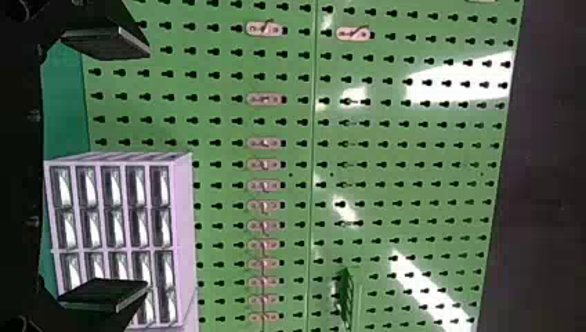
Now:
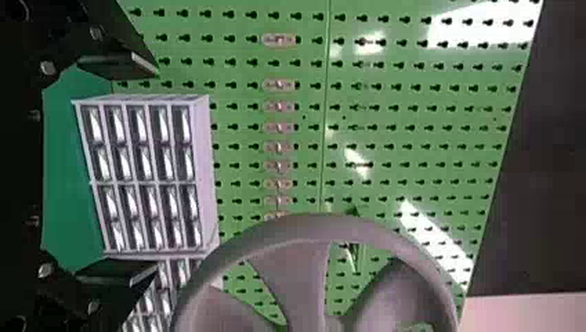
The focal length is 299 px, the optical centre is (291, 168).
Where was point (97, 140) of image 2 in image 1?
[65, 204]
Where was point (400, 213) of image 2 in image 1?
[393, 274]
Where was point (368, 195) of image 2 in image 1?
[359, 255]
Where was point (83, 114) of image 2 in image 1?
[52, 175]
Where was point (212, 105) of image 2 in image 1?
[194, 164]
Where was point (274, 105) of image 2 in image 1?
[259, 163]
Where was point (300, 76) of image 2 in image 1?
[286, 135]
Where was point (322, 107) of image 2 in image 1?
[309, 164]
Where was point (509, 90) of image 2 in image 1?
[492, 146]
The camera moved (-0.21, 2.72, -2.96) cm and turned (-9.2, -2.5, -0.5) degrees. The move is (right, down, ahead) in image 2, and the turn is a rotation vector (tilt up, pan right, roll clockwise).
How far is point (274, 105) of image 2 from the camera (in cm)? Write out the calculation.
Match in image 1: (259, 163)
Lens distortion: small
Corrected for the turn = (259, 163) rotated by (9.2, 2.5, 0.5) degrees = (272, 114)
Disparity in y = 114 - 105 = 9 px, too small to triangulate
Depth ≈ 71.7 cm
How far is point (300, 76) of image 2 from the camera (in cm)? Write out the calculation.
Match in image 1: (286, 135)
Lens distortion: small
Corrected for the turn = (286, 135) rotated by (9.2, 2.5, 0.5) degrees = (300, 85)
Disparity in y = 85 - 76 = 9 px, too small to triangulate
Depth ≈ 70.1 cm
